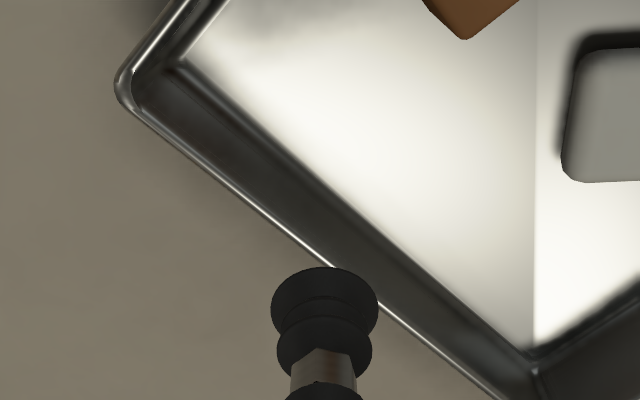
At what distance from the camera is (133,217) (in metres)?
0.235

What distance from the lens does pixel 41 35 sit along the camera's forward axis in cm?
19.9

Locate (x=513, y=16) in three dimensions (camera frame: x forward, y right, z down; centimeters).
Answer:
(18.7, 6.8, -6.5)

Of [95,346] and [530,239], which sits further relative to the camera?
[95,346]

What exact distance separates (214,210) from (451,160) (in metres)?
0.103

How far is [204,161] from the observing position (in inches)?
6.80

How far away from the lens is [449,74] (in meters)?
0.197

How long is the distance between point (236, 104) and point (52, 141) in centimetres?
8.1

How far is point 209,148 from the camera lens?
0.582ft

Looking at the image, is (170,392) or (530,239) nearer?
(530,239)

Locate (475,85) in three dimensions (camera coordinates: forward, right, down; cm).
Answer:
(19.9, 5.8, -4.3)

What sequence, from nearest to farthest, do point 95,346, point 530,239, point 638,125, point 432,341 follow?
point 638,125, point 432,341, point 530,239, point 95,346

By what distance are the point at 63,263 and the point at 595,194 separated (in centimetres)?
23.8

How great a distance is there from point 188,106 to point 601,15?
14.9 centimetres

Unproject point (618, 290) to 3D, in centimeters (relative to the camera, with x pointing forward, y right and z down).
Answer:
(24.3, 13.7, 4.2)

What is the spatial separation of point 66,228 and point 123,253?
0.088 feet

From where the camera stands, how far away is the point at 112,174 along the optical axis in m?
0.225

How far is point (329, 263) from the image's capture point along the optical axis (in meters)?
0.191

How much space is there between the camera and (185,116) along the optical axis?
7.11 inches

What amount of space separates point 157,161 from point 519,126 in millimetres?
147

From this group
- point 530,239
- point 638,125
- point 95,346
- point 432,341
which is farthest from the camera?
point 95,346

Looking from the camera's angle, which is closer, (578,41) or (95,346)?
(578,41)

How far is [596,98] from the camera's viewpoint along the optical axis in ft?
0.601
